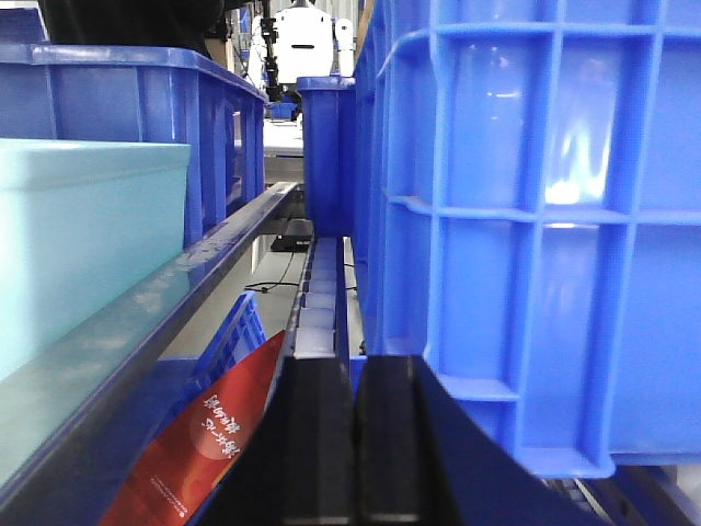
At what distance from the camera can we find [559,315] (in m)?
0.185

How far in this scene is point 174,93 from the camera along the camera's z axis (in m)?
0.440

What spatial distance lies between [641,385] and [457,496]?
0.527 ft

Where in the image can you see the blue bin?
(81,240)

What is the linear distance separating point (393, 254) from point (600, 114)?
91 millimetres

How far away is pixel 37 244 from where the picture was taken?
23.6 cm

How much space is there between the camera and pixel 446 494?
0.068 m

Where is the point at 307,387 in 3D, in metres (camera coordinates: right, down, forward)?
(-0.007, 0.025, 0.094)

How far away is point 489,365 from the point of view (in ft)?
0.622

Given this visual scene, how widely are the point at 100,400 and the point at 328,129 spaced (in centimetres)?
42.5

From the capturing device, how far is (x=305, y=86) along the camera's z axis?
552 mm

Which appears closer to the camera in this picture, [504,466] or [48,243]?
[504,466]

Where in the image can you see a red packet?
[208, 437]

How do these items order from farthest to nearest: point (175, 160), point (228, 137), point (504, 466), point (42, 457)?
point (228, 137)
point (175, 160)
point (42, 457)
point (504, 466)

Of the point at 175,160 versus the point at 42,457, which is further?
the point at 175,160

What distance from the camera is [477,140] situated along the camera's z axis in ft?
0.568

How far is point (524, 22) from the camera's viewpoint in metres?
0.163

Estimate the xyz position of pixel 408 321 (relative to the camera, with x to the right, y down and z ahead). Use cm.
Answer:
(2.3, 3.0, 21.3)

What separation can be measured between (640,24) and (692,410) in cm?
13.7
